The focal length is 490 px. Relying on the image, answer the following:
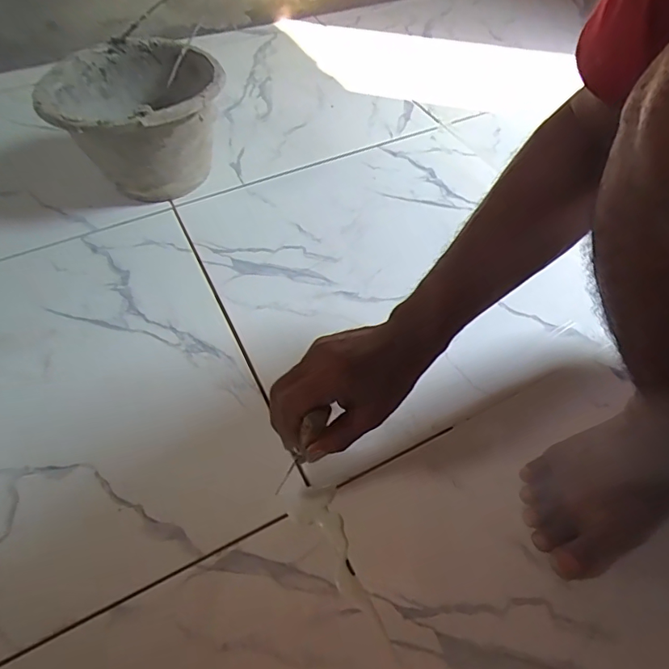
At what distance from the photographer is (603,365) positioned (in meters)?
0.569

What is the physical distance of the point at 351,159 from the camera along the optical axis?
32.40 inches

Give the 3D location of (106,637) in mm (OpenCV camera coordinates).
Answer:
(-191, 254, 413)

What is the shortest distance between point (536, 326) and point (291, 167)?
467 mm

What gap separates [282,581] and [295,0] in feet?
3.961

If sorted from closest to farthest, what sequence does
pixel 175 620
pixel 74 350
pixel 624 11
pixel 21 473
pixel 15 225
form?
pixel 624 11 < pixel 175 620 < pixel 21 473 < pixel 74 350 < pixel 15 225

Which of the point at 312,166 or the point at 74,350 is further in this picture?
the point at 312,166

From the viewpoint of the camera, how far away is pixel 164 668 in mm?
402

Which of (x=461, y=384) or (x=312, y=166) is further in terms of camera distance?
(x=312, y=166)

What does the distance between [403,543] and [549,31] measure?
4.035 feet

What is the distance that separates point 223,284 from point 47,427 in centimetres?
26.0

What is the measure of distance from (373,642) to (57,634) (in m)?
0.266

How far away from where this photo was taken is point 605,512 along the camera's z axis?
0.437 metres

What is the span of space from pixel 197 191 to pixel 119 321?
257 mm

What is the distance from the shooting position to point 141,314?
0.616 meters

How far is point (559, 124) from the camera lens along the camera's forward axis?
38.3 cm

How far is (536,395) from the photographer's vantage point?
1.808ft

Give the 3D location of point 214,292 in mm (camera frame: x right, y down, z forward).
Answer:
(-156, -56, 634)

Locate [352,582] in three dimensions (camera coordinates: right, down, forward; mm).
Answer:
(16, 221, 436)

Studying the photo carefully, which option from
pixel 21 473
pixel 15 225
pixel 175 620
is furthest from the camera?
pixel 15 225

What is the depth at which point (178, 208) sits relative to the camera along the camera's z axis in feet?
2.401

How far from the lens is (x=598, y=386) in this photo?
554 millimetres

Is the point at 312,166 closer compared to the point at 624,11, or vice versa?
the point at 624,11
